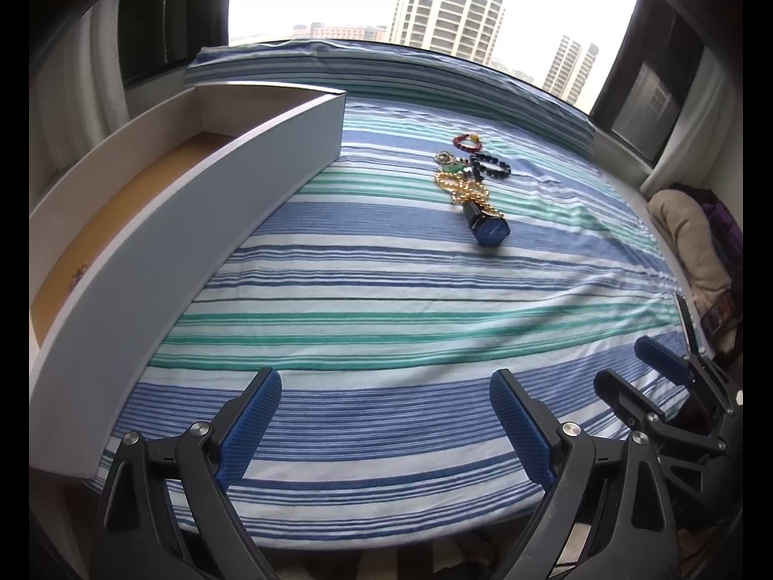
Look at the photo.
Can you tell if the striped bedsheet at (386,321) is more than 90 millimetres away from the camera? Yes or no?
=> Yes.
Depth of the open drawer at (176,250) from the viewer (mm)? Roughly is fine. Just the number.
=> 163
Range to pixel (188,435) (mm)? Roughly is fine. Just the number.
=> 61
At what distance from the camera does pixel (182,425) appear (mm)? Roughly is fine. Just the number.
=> 146
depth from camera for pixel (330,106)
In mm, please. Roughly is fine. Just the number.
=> 257
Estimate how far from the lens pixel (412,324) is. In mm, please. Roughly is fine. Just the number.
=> 227
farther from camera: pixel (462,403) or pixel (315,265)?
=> pixel (315,265)
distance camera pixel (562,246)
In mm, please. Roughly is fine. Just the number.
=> 329
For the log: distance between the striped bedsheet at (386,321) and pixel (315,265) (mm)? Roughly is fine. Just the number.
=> 83
